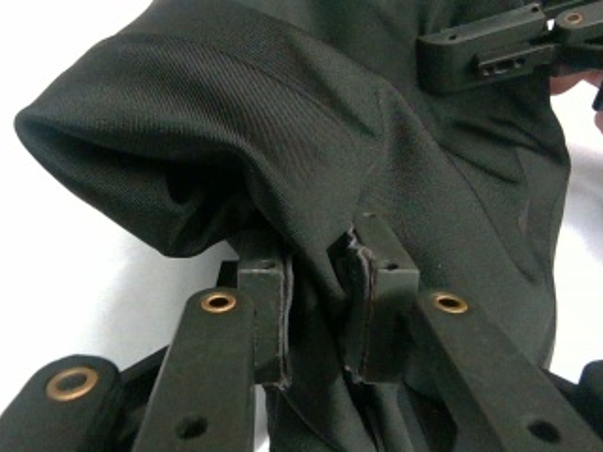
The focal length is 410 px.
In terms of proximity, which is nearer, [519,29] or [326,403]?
[326,403]

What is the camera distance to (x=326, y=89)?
0.093 meters

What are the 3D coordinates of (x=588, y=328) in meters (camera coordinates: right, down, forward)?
(0.148, 0.053, 0.222)

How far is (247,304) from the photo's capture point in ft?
0.233

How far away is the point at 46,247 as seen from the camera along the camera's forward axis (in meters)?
0.146

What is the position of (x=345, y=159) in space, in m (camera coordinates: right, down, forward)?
(0.010, -0.015, 0.096)

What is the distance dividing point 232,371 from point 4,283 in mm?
124

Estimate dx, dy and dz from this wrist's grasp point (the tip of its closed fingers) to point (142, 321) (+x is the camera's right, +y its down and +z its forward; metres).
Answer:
(-0.060, 0.028, 0.033)

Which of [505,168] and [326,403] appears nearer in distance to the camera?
[326,403]

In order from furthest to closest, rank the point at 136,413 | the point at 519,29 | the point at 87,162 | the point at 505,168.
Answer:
the point at 505,168, the point at 519,29, the point at 87,162, the point at 136,413

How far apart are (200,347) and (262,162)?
3.8cm

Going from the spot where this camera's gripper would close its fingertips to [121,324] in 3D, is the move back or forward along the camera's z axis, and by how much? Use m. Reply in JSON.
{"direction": "forward", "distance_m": 0.030}

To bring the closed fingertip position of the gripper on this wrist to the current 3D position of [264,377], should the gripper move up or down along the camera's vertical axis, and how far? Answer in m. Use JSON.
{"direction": "down", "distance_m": 0.024}

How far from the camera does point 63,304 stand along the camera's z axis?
0.139 metres

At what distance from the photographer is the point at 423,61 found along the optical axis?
167 mm

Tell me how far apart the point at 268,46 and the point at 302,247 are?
0.144 feet

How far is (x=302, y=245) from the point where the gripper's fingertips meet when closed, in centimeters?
2.9

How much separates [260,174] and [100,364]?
0.144 feet

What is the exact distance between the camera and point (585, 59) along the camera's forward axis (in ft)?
0.527

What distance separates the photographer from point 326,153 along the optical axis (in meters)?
0.091

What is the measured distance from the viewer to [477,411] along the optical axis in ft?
0.172

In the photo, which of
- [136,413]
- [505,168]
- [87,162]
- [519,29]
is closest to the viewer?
[136,413]

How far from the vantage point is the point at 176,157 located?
81 mm

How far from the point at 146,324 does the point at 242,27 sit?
0.109 m

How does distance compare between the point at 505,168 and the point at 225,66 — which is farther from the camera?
the point at 505,168

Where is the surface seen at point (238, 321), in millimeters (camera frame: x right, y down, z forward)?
(-11, 16, 67)

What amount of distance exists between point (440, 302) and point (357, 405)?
3.6cm
